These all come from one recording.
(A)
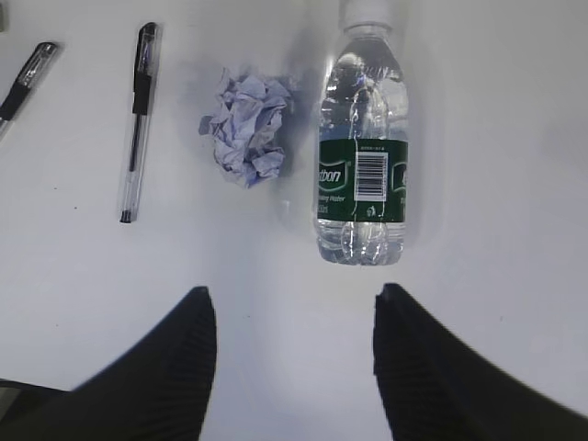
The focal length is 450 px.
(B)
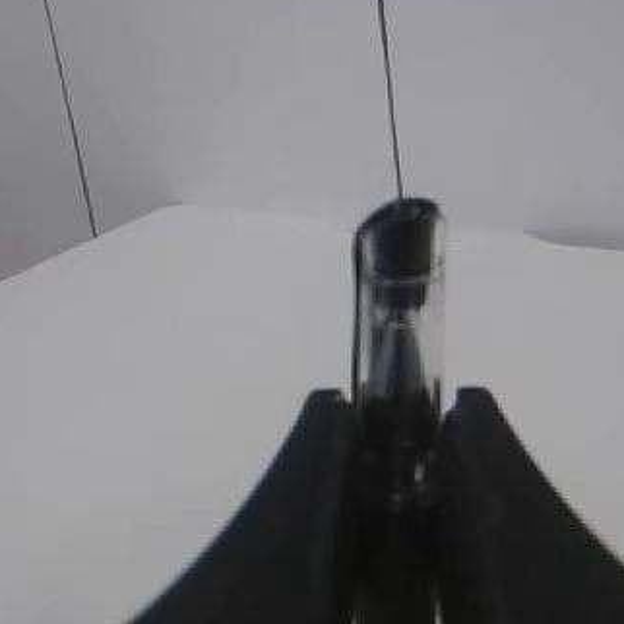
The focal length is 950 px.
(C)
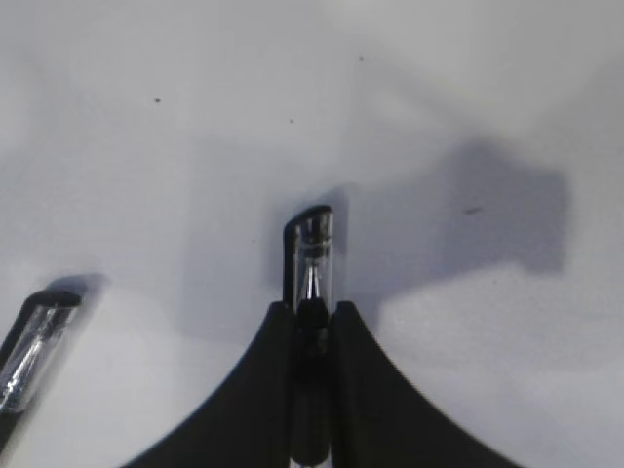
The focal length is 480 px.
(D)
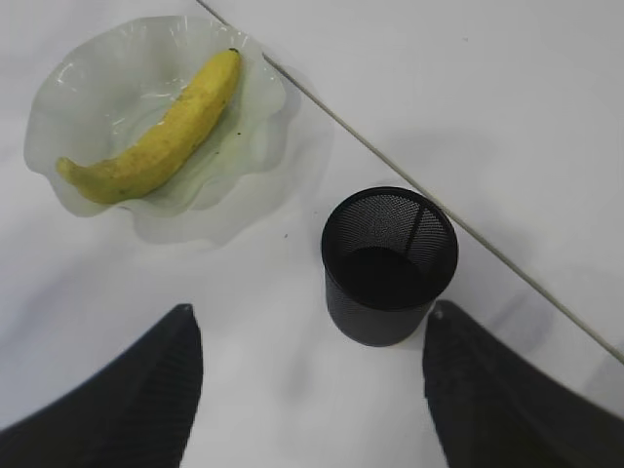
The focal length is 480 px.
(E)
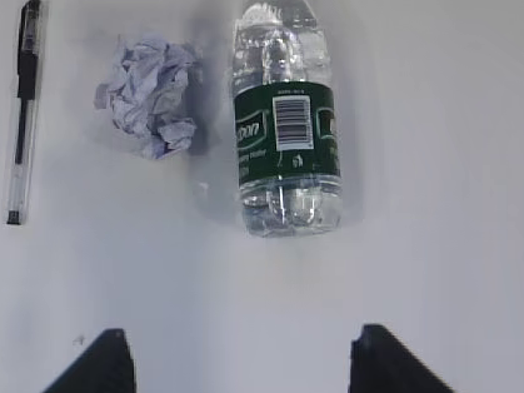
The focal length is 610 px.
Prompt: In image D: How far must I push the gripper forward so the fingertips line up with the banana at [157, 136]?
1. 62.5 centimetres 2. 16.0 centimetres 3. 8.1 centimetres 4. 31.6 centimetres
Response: 4

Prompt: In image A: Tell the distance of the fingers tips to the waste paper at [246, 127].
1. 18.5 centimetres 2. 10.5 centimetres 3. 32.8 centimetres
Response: 1

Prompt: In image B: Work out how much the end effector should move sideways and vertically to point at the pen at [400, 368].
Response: right 0.1 centimetres, up 1.2 centimetres

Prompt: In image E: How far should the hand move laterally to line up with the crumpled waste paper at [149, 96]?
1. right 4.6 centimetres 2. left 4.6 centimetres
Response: 2

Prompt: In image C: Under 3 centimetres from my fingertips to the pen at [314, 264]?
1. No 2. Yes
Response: 2

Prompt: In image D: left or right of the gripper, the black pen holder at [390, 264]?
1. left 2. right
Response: 2

